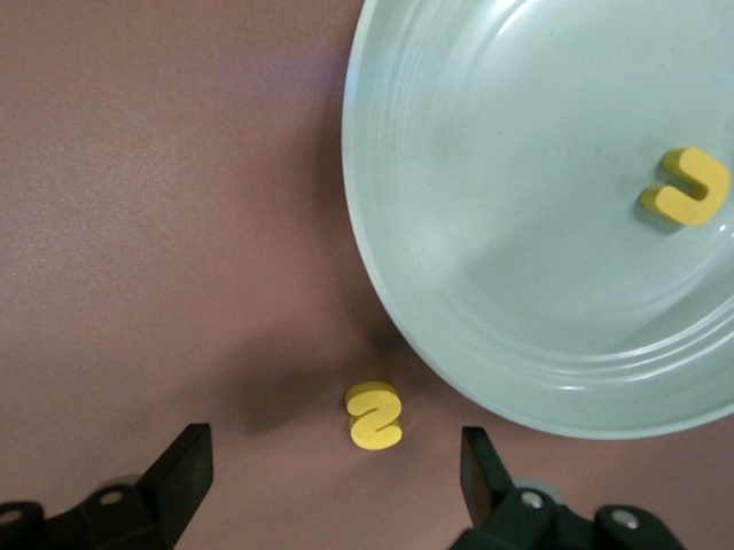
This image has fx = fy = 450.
Q: Self-check: in my camera frame, up or down to aim at the pale green plate at (510, 126)?
A: up
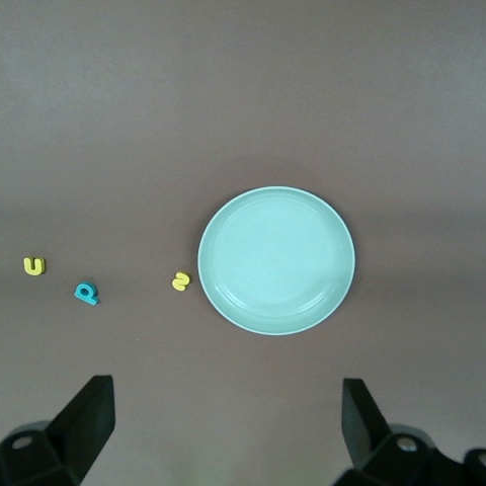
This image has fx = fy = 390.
Q: Self-check: in my camera frame, up or down to aim at the blue plate at (276, 248)?
A: up
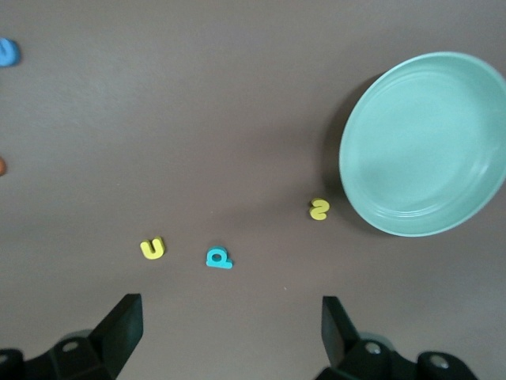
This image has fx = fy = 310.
Q: Self-check: in my camera frame, up or down to aim at the green plate at (422, 152)?
A: up
